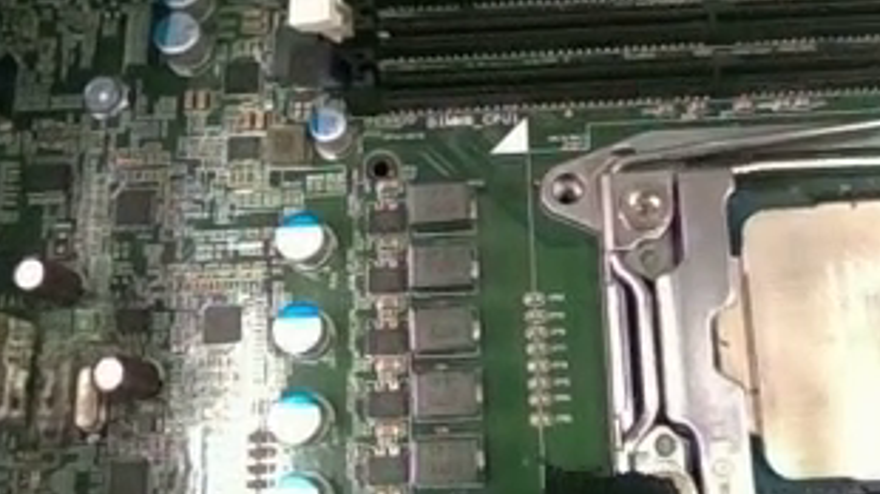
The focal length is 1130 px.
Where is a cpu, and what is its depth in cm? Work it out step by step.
Position in the image: (878, 330)
Edges: (863, 199), (878, 480)
Size in pixels = √((878 - 863)² + (480 - 199)²) = 281 px
Real size ≈ 4.5 cm
Distance = focal length × real size / size in pixels = 1130 × 4.5 / 281 = 18.1 cm
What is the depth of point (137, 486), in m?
0.182
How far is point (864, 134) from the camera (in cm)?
19.8
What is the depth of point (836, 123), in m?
0.198
